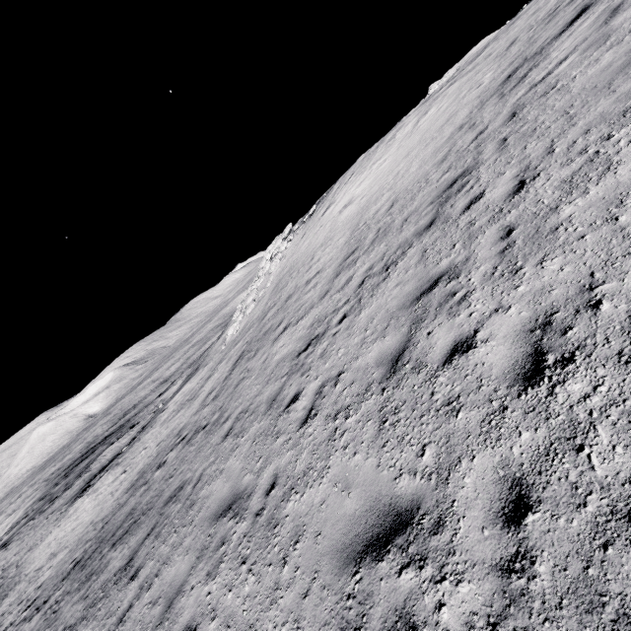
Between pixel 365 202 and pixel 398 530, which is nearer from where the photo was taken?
pixel 398 530

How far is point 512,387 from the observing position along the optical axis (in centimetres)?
329

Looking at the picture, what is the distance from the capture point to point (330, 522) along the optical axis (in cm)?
398

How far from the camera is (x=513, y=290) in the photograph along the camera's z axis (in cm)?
420

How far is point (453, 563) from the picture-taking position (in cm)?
265

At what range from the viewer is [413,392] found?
436 cm

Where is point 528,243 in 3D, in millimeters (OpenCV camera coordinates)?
(3105, -1054, 4590)

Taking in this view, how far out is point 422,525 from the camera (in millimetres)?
3062

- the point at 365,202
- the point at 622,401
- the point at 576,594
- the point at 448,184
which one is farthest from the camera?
the point at 365,202

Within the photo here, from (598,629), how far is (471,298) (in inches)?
143

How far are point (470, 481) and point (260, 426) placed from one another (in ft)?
18.4

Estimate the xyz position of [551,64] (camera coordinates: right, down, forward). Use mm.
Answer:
(6590, -7002, 8805)

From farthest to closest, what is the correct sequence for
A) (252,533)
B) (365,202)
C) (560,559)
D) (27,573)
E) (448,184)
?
1. (27,573)
2. (365,202)
3. (448,184)
4. (252,533)
5. (560,559)

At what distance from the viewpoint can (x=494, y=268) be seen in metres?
4.80

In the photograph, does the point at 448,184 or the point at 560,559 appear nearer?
the point at 560,559

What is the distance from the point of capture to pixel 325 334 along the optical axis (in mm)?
8359

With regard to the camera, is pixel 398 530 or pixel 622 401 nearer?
pixel 622 401

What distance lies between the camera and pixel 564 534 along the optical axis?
88.3 inches

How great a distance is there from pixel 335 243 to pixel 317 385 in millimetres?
8551

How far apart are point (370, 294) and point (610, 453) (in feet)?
18.9

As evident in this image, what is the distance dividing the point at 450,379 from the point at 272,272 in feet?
61.9

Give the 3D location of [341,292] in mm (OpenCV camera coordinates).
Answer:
(797, -707, 9625)

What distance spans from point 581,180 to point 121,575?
13.1 metres
